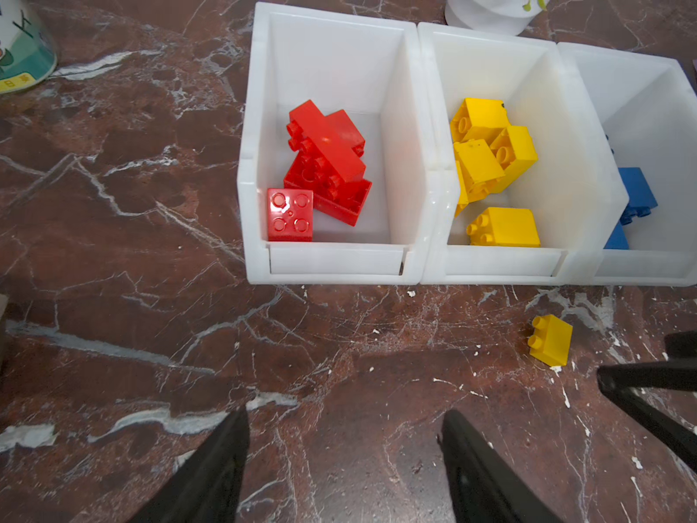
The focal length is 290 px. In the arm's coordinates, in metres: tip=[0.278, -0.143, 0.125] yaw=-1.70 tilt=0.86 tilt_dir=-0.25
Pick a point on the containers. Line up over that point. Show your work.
Containers: pixel (335, 265)
Spot straight below the gripper: (316, 407)
Error right in the image: about 0.007 m
Error up in the image: about 0.083 m
Image right, in the arm's axes = (cos(yaw), sin(yaw)) = (cos(-1.70), sin(-1.70)) = (-0.129, -0.992)
Image up, in the arm's axes = (-sin(yaw), cos(yaw)) = (0.992, -0.129)
Move = error right * image right + error up * image up = 0.007 * (-0.129, -0.992) + 0.083 * (0.992, -0.129) = (0.081, -0.018) m
Goal = tip + move = (0.278, -0.143) + (0.081, -0.018) = (0.359, -0.161) m
Length of the move = sqrt(0.081^2 + (-0.018)^2) = 0.083 m
Lined up before the move (within 0.02 m)? 0.083 >= 0.02, so no
